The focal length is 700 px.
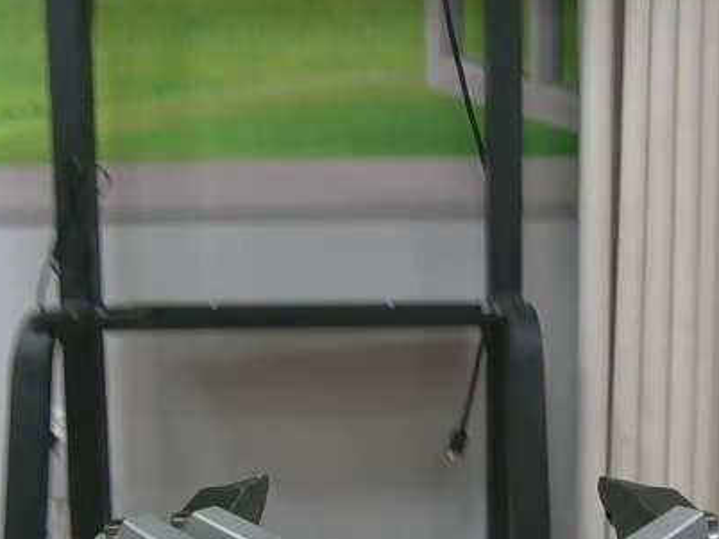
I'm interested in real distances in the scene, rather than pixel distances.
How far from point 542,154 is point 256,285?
1.435 ft

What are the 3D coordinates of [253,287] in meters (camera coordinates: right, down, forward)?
(-0.148, 0.027, 1.000)

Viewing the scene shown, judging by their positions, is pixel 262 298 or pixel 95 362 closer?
pixel 95 362

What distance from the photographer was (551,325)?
96.3 cm

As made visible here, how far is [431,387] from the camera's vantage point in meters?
0.982

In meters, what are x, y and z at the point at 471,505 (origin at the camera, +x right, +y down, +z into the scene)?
(0.161, 0.340, 0.977)

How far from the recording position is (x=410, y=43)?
98.4 centimetres

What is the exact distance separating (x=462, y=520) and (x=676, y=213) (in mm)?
511

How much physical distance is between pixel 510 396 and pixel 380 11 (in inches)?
22.27

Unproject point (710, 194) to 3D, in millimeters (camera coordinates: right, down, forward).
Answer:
(418, -89, 818)

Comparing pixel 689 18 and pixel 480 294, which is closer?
pixel 689 18

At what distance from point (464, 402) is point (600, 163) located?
373mm

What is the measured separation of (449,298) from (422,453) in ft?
0.741

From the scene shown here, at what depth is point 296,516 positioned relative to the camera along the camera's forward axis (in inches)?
39.11

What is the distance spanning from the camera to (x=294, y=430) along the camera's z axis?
39.13 inches

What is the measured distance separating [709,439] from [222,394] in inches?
25.50

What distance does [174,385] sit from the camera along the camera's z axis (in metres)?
1.005

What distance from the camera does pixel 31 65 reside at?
1017 mm

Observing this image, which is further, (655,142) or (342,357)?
(342,357)

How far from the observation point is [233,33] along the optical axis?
0.999m

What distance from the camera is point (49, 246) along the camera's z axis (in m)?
1.015
